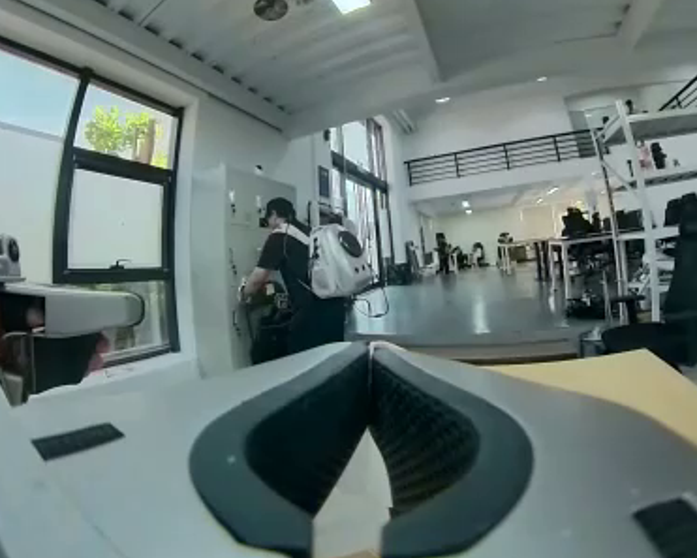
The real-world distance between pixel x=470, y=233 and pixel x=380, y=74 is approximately 355 centimetres.
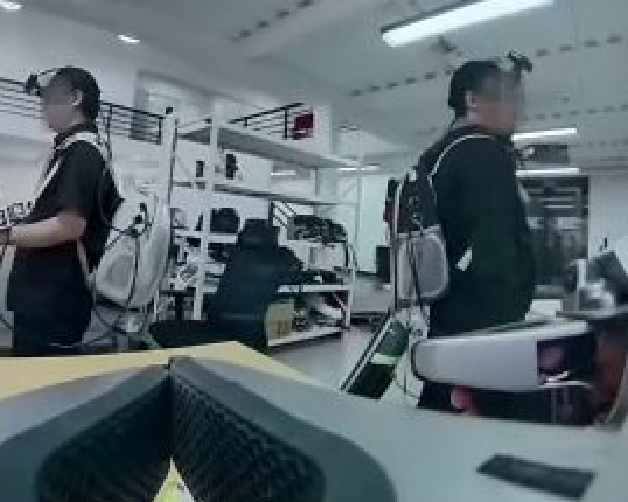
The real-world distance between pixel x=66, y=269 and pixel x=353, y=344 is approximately 303 centimetres.
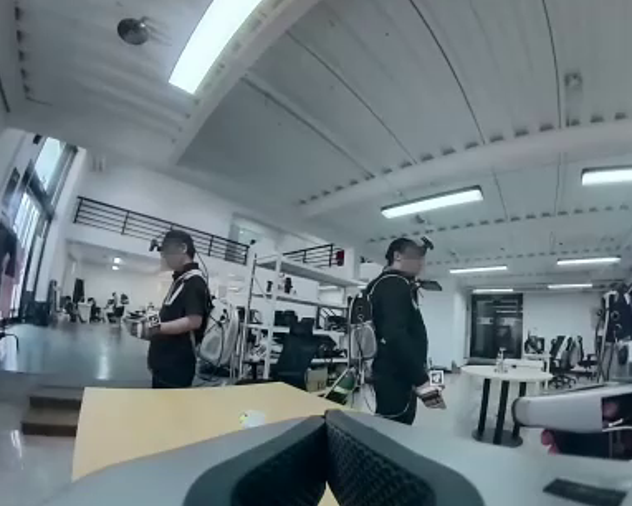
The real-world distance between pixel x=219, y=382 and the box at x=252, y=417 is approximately 237 centimetres.
